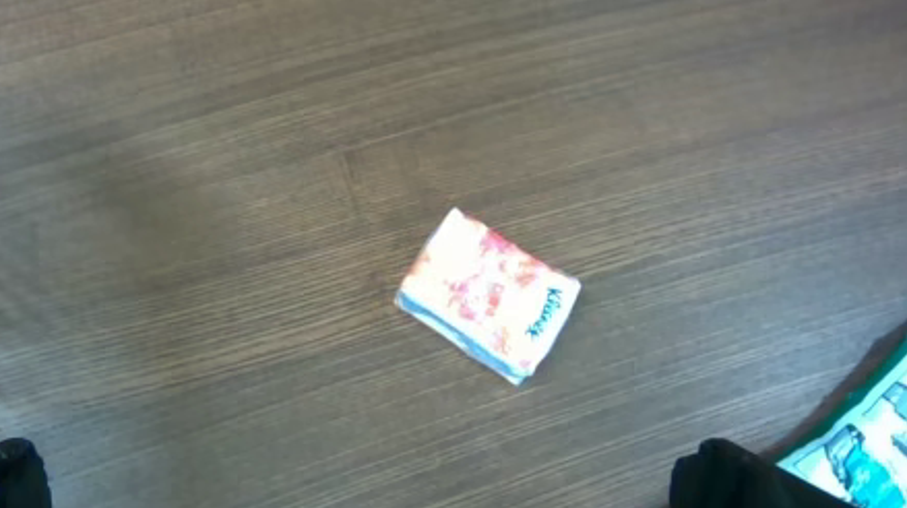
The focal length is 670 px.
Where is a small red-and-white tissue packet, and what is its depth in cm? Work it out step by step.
Position in the image: (482, 290)
Endpoints: (420, 254), (555, 338)
Size in pixels = √((555 - 420)² + (338 - 254)²) = 159 px
Real size ≈ 7.4 cm
Depth = focal length × real size / size in pixels = 670 × 7.4 / 159 = 31.2 cm
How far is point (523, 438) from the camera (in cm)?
31.9
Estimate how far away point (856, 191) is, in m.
0.379
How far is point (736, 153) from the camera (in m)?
0.383
